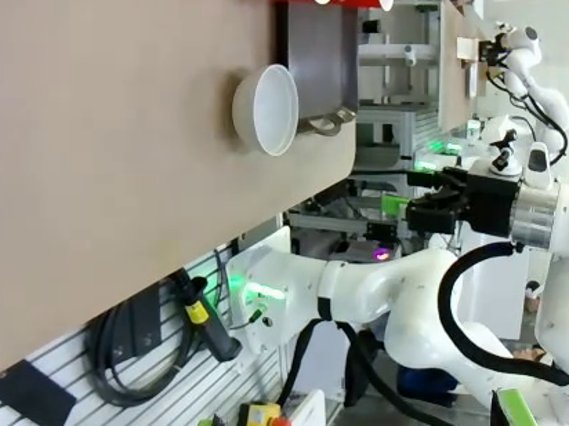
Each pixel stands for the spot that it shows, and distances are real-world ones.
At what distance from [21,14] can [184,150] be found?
0.911 feet

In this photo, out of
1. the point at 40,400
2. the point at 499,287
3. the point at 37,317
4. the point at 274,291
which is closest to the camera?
the point at 37,317

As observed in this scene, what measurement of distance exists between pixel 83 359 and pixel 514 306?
1830 millimetres

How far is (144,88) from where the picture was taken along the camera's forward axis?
511 mm

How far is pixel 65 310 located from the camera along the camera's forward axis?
17.56 inches

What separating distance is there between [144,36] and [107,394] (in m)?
0.508

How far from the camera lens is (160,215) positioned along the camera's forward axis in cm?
56.7

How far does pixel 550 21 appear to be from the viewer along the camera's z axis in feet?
11.456

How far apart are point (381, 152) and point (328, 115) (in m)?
1.411

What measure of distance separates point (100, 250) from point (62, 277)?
0.174 ft

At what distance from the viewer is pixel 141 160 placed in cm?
52.7

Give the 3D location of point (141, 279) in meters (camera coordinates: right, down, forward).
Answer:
(-0.160, 0.073, 0.541)

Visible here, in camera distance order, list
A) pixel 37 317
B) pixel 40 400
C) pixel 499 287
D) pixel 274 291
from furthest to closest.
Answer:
pixel 499 287, pixel 274 291, pixel 40 400, pixel 37 317

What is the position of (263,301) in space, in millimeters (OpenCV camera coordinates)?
(-43, 171, 962)

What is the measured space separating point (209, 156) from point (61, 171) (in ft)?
0.792

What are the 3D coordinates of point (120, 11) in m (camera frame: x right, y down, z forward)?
(-0.166, -0.201, 0.457)

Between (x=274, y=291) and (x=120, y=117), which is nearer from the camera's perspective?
(x=120, y=117)

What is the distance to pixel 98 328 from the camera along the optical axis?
65.5 centimetres

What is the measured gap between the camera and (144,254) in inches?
21.51

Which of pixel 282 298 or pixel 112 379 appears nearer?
pixel 112 379

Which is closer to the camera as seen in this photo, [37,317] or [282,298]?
[37,317]

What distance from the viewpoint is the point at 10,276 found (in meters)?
0.382

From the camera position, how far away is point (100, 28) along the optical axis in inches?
17.12
